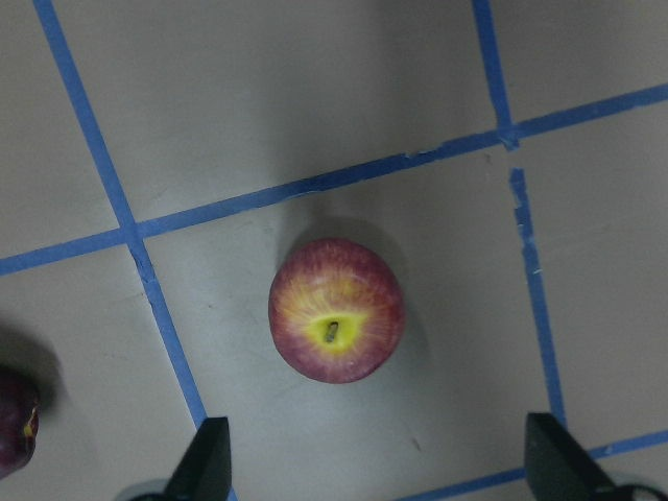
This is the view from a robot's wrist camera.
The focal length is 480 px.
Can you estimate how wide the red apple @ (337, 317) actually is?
2.8 inches
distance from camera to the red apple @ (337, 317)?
9.8 inches
